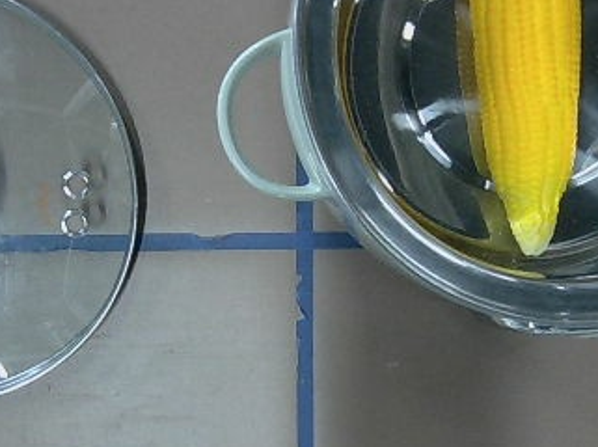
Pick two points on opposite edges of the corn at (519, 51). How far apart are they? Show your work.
Physical size ~ 4.9 cm
Edges: (473, 54), (580, 48)
Size in pixels = sqrt((580 - 473)**2 + (54 - 48)**2) = 107 px
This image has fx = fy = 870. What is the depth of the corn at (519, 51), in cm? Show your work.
Distance from the camera = focal length * physical size / size in pixels = 870 * 4.9 / 107 = 39.8 cm
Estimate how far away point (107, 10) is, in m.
0.480
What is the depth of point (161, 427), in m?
0.516
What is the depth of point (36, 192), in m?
0.495
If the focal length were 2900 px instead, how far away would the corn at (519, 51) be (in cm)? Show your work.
Distance from the camera = focal length * physical size / size in pixels = 2900 * 4.9 / 107 = 132.8 cm
